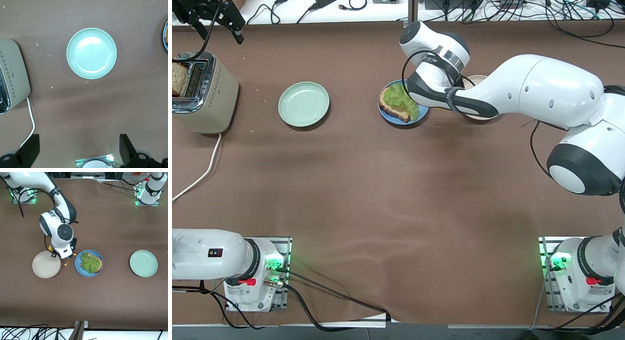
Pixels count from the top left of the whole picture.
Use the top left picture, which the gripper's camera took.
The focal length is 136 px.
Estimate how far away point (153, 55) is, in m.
0.560
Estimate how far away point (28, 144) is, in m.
0.125
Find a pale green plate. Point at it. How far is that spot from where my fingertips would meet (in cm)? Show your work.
Where the fingertips would meet: at (80, 136), depth: about 16.4 cm
Pale green plate: at (92, 53), depth: about 55.0 cm
Forward = object depth - fingertip depth = 55.0 - 16.4 = 38.6 cm
Right of the fingertips: about 2.5 cm
Down from the fingertips: about -19.1 cm
Straight-line distance = sqrt(forward^2 + right^2 + down^2) = sqrt(38.6^2 + 2.5^2 + (-19.1)^2) = 43.1 cm
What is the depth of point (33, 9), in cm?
51.2
